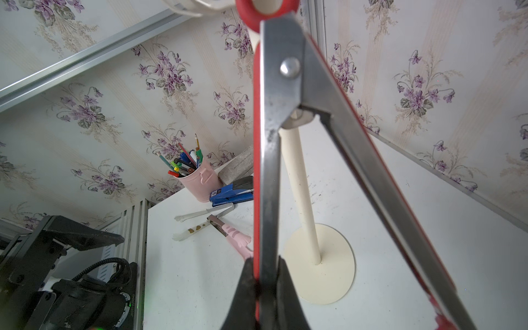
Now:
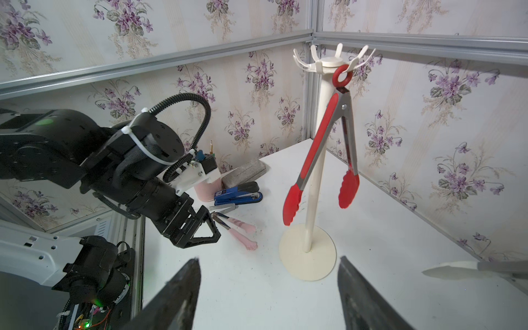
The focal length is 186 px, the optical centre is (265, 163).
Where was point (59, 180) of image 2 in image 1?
moved
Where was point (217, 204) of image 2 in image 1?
[215, 205]
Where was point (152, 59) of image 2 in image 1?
[95, 49]
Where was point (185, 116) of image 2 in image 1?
[163, 109]
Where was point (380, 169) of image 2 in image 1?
[418, 137]
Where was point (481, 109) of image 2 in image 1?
out of view
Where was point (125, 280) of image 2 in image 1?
[125, 301]
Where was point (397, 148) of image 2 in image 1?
[446, 106]
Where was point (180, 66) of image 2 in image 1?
[136, 49]
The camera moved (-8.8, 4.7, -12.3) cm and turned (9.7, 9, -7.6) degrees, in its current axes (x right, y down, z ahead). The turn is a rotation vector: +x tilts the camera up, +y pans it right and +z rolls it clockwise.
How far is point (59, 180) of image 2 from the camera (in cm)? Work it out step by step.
Match in image 1: it moved, so can't triangulate
Estimated depth ~ 22.0 cm
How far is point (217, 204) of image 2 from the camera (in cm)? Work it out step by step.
Match in image 1: (215, 205)
Lens distortion: small
Corrected for the turn = (215, 205) rotated by (-9.7, -9, 7.6) degrees = (170, 233)
Parallax in x = 170 - 217 = -47 px
Pixels from centre = 170 - 265 = -95 px
Depth = (focal length * move right - pixels from centre * move ahead) / parallax = (186 * (-8.8) - (-95) * (-12.3)) / (-47) = (-1636.8 - 1168.5) / (-47) = -2805.3 / (-47) = 59.7 cm
